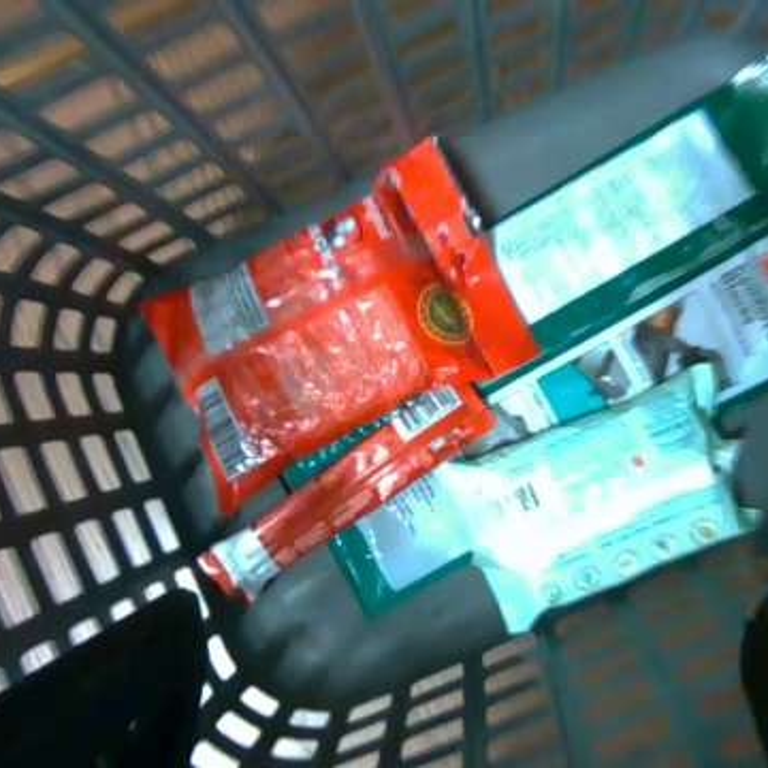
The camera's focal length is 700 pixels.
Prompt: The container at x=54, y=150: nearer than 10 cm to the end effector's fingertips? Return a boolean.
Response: false

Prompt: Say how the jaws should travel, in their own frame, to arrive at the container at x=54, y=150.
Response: left by 13.5 cm / up by 4.2 cm / forward by 16.2 cm

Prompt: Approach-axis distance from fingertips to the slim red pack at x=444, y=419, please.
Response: 21.3 cm

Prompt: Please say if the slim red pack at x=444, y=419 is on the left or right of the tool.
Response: left

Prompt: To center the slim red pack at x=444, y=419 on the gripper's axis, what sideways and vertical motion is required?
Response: left by 1.2 cm / down by 8.5 cm

